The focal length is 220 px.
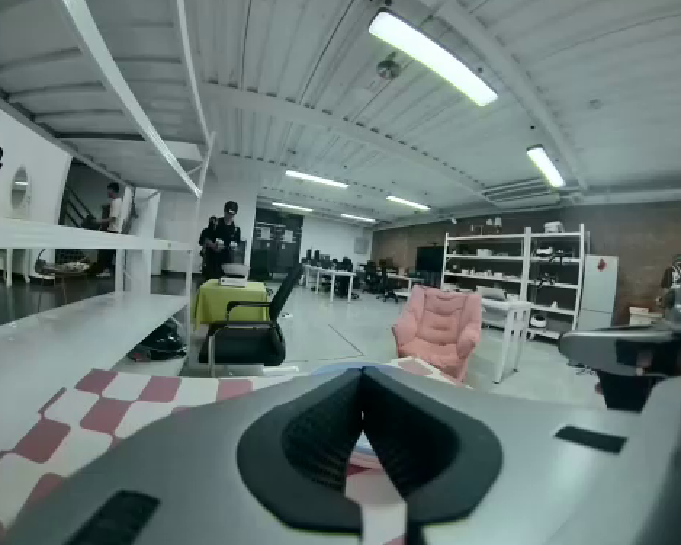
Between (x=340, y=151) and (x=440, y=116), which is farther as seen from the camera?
(x=340, y=151)

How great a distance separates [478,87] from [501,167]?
93.22 inches

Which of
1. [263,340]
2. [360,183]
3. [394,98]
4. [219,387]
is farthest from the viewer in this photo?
[360,183]

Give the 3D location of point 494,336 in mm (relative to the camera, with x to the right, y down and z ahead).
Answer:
(2604, 1122, 3160)

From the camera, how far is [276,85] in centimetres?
194.7

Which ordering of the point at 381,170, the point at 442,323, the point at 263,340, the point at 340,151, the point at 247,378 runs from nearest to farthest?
1. the point at 247,378
2. the point at 263,340
3. the point at 442,323
4. the point at 340,151
5. the point at 381,170

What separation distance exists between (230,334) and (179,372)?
47.7cm

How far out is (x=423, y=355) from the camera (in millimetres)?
1403

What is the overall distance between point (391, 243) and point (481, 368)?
468.8 centimetres

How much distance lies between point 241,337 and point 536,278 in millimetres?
4631

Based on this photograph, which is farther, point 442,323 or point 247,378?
point 442,323

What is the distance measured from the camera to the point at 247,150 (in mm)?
3582

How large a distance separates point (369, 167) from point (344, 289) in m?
3.224

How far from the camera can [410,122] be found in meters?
2.370

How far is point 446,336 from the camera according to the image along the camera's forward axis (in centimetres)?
164.9

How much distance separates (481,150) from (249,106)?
3193mm

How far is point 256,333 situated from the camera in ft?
4.771

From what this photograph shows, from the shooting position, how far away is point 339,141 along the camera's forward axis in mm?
3093

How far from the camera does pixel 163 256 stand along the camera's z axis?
4.319 m

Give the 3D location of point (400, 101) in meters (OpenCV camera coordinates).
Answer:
(0.637, -1.928, 2.008)

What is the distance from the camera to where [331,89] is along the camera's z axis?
198.2 cm

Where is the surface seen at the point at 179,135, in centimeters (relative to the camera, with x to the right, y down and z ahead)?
(-125.4, -102.3, 131.3)

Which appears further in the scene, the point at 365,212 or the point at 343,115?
the point at 365,212
